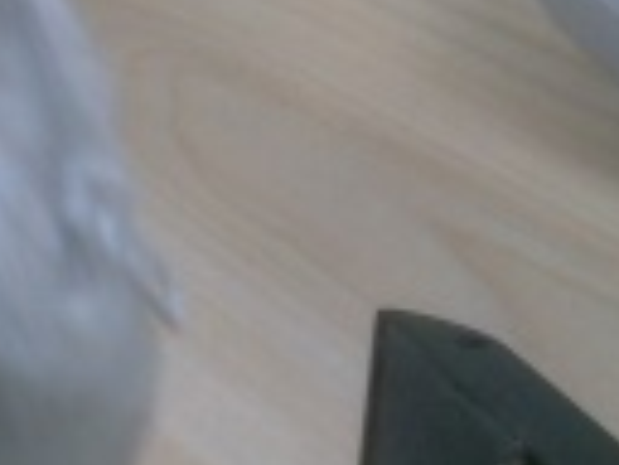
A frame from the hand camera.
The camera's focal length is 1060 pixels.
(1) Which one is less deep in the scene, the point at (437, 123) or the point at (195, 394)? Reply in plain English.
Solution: Looking at the point at (437, 123) and the point at (195, 394), what sits nearer the lens is the point at (195, 394).
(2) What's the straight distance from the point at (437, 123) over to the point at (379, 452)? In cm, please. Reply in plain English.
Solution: distance from the point at (437, 123) to the point at (379, 452) is roughly 14.7 cm
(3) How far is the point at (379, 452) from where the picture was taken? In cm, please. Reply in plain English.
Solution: The point at (379, 452) sits 10.2 cm from the camera.
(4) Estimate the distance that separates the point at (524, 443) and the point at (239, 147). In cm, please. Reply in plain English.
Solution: Straight-line distance, the point at (524, 443) to the point at (239, 147): 16.5 cm.
